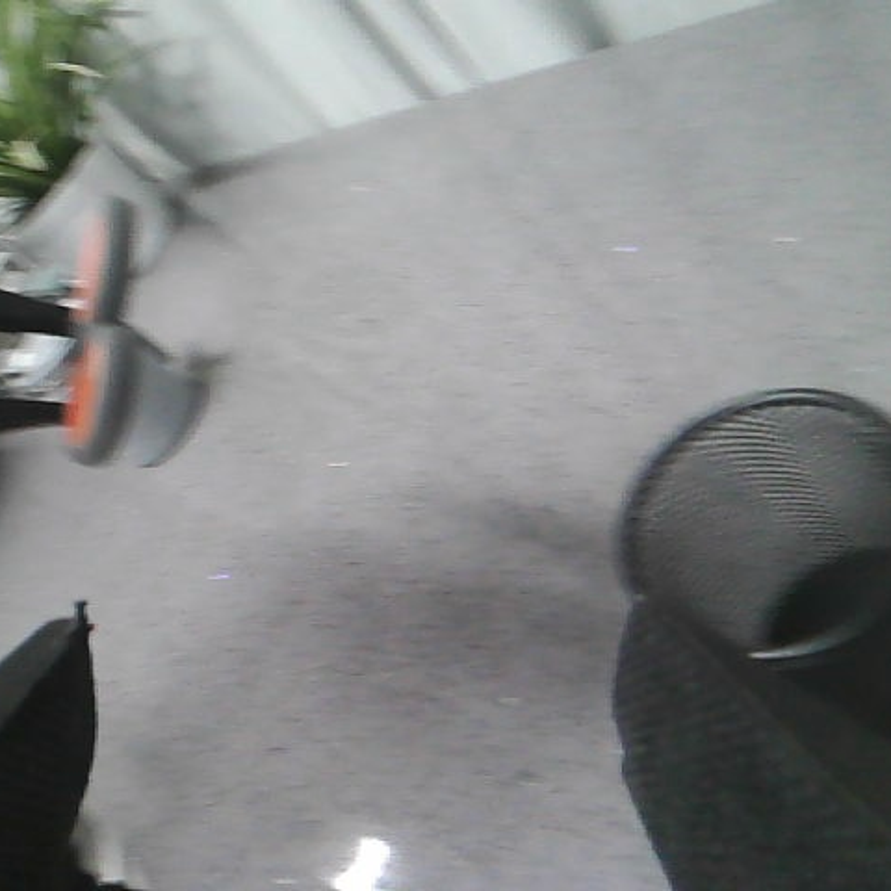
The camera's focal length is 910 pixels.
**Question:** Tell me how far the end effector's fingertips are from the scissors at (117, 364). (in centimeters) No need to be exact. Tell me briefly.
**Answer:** My estimate: 21 cm.

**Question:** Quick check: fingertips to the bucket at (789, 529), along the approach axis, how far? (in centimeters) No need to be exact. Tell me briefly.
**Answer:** The bucket at (789, 529): 19 cm.

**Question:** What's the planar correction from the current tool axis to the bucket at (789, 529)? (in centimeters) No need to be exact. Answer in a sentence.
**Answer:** It's 16 cm to the right and 8 cm down.

